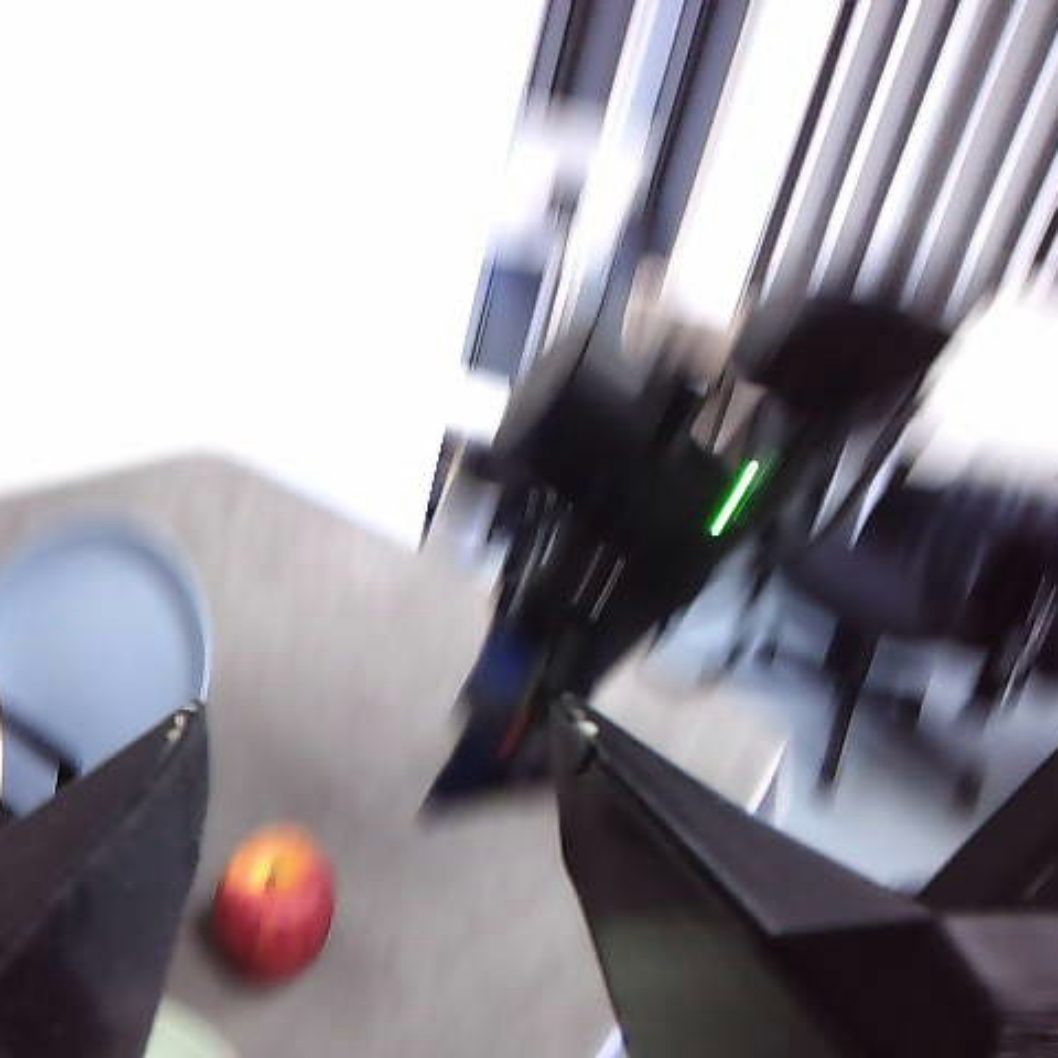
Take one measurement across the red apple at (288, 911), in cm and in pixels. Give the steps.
True size ≈ 7.1 cm
Opposite edges: (218, 881), (330, 929)
Size in the image = √((330 − 218)² + (929 − 881)²) = 122 px
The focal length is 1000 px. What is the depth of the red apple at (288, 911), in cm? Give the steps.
Distance from the camera = focal length × true size / size in the image = 1000 × 7.1 / 122 = 58.2 cm
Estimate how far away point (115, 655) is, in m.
0.674
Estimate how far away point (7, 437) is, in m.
1.055
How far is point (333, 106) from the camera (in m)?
1.223
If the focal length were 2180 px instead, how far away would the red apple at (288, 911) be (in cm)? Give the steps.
Distance from the camera = focal length × true size / size in the image = 2180 × 7.1 / 122 = 126.9 cm
